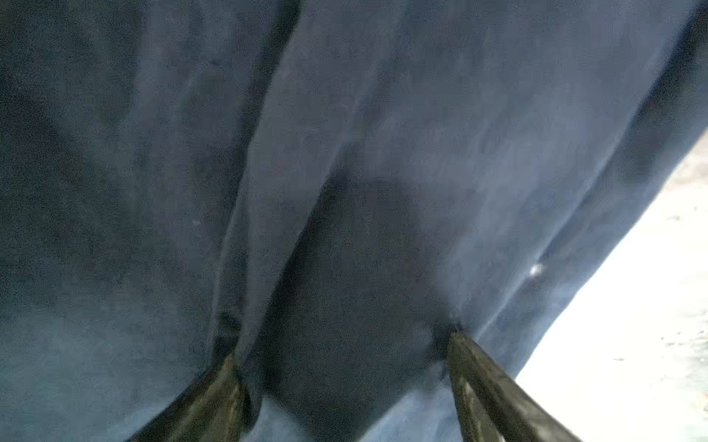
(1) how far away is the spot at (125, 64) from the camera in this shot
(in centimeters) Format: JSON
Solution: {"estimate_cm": 7.2}
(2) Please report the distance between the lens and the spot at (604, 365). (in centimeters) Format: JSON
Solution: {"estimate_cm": 11.0}
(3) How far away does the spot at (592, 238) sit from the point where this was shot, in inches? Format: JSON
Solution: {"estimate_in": 3.6}
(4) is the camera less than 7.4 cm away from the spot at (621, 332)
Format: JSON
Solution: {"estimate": false}
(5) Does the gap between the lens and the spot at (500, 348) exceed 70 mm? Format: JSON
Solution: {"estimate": true}
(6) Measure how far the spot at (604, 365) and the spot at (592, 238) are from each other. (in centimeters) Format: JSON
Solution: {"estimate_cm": 6.1}
